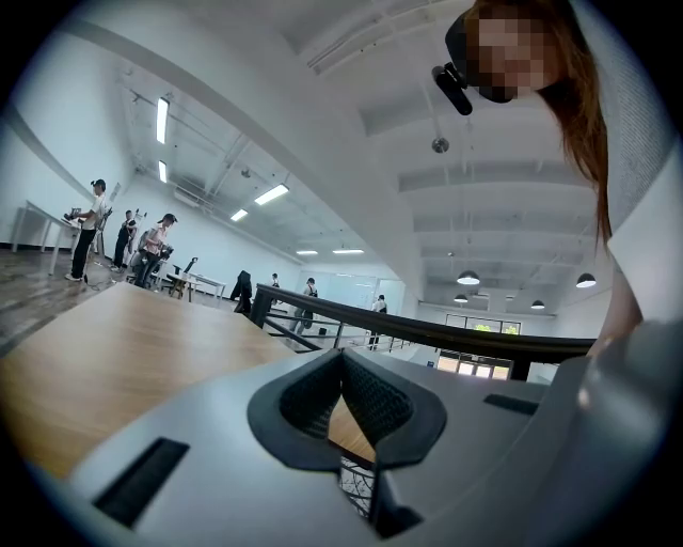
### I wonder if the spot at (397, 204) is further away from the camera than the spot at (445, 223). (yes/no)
no

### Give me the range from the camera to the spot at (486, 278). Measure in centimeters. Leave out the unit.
539

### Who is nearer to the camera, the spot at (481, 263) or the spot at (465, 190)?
spot at (465, 190)

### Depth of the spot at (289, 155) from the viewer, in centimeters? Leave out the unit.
138

